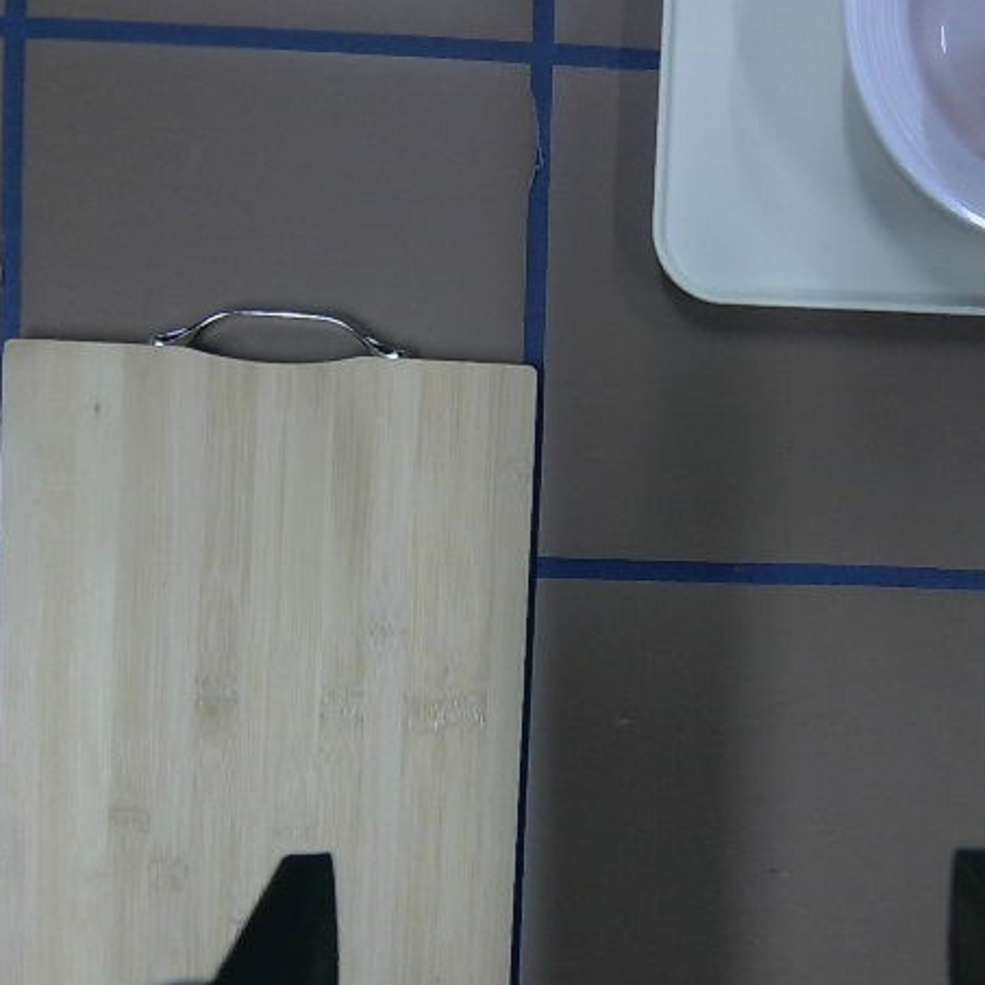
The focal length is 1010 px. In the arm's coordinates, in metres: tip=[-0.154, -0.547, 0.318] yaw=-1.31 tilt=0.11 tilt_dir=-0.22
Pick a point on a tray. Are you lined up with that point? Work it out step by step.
Tray: pixel (783, 203)
Spot straight below the gripper: (554, 627)
Error right in the image ≈ 0.111 m
Error up in the image ≈ 0.197 m
Image right, in the arm's axes = (cos(yaw), sin(yaw)) = (cos(-1.31), sin(-1.31)) = (0.258, -0.966)
Image up, in the arm's axes = (-sin(yaw), cos(yaw)) = (0.966, 0.258)
Move = error right · image right + error up · image up = 0.111 · (0.258, -0.966) + 0.197 · (0.966, 0.258) = (0.219, -0.056) m
Goal = tip + move = (-0.154, -0.547) + (0.219, -0.056) = (0.065, -0.603) m
Distance to move = √(0.219² + (-0.056)²) = 0.226 m
Lined up (within 0.02 m)? 0.226 ≥ 0.02, so no
